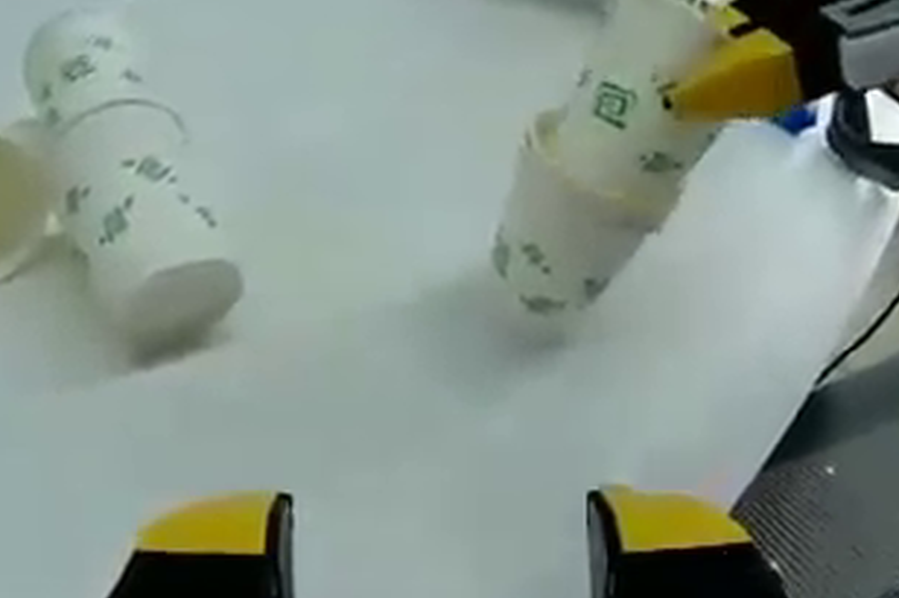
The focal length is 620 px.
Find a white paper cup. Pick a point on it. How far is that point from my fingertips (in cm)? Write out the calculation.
Where the fingertips would meet: pixel (428, 446), depth ≈ 12.4 cm
White paper cup: pixel (570, 237), depth ≈ 25.2 cm
Forward = object depth - fingertip depth = 25.2 - 12.4 = 12.8 cm
Right of the fingertips ≈ 5.6 cm
Down from the fingertips ≈ -3.9 cm
Distance = √(forward² + right² + down²) = √(12.8² + 5.6² + (-3.9)²) = 14.5 cm
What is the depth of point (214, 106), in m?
0.379
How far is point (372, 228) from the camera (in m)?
0.331
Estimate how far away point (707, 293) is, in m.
0.378
